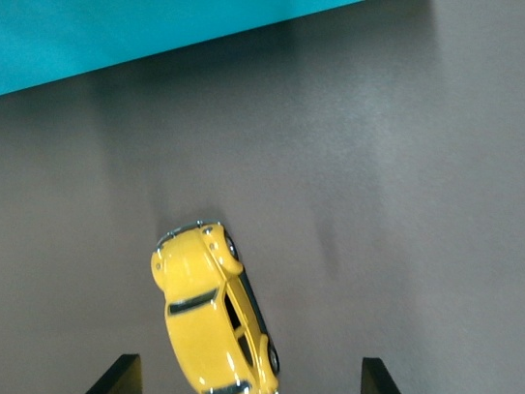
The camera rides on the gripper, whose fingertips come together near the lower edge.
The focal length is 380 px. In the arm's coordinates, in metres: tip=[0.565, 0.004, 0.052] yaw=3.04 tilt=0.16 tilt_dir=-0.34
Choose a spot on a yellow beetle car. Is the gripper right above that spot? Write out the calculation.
Yellow beetle car: at (224, 348)
Where the gripper would land: (268, 345)
Gap right in the image ≈ -0.020 m
Gap up in the image ≈ 0.005 m
Image right, in the arm's axes = (cos(yaw), sin(yaw)) = (cos(3.04), sin(3.04)) = (-0.995, 0.101)
Image up, in the arm's axes = (-sin(yaw), cos(yaw)) = (-0.101, -0.995)
Move = gap right * image right + gap up * image up = -0.020 * (-0.995, 0.101) + 0.005 * (-0.101, -0.995) = (0.019, -0.007) m
New position = tip + move = (0.565, 0.004) + (0.019, -0.007) = (0.584, -0.003) m
Distance to move = sqrt(0.019^2 + (-0.007)^2) = 0.02025 m
Lined up (within 0.02 m)? 0.02025 >= 0.02, so no
